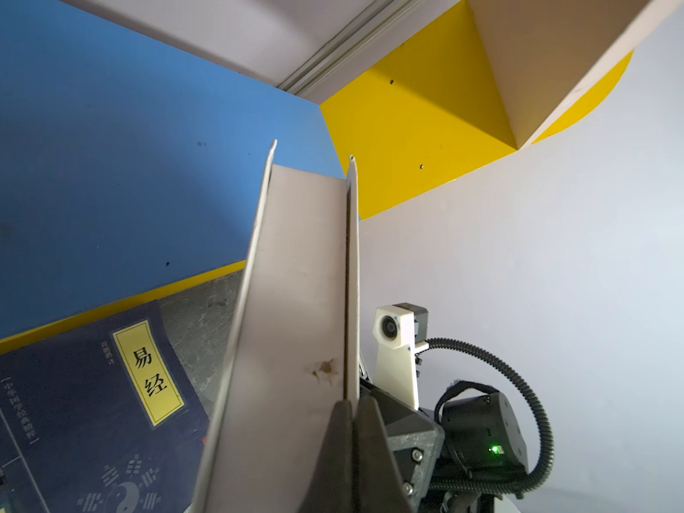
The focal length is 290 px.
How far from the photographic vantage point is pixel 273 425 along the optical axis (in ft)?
0.292

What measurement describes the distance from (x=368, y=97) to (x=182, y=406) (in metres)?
0.457

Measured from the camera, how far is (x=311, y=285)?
0.114 m

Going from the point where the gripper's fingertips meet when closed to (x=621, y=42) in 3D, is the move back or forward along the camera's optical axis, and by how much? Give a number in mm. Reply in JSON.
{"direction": "back", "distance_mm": 19}

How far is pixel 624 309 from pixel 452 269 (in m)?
0.277

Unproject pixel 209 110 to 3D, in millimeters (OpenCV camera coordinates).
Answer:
(-131, -135, 287)

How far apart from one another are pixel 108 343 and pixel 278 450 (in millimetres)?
279

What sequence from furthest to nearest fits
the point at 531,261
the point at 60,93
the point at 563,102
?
the point at 531,261
the point at 60,93
the point at 563,102

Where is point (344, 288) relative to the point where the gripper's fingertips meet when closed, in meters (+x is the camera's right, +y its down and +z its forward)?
(0.000, -0.038, 0.020)

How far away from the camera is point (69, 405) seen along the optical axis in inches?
9.53

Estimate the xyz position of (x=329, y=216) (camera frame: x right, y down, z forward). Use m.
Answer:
(-0.005, -0.017, 0.131)

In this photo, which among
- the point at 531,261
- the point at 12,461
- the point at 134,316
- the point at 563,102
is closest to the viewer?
the point at 563,102

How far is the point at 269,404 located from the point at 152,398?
0.894 feet

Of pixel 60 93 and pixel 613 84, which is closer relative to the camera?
pixel 60 93

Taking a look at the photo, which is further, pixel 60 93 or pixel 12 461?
pixel 12 461

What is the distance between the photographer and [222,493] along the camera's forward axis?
81 mm

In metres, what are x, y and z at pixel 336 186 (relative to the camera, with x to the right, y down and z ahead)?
(-0.003, -0.032, 0.140)

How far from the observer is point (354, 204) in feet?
0.425

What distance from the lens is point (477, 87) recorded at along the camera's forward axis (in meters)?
0.378

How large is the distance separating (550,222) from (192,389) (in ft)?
1.944

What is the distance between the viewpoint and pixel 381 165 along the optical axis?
0.464 metres

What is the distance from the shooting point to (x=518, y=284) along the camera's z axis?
0.542 metres

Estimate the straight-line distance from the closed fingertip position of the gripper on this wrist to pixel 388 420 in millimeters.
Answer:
163

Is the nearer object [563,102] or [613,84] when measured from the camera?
[563,102]

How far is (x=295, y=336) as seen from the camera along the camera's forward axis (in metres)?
0.103

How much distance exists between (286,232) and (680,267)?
62.5cm

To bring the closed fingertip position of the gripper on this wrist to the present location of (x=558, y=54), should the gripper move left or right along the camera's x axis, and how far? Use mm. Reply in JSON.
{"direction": "right", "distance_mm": 89}
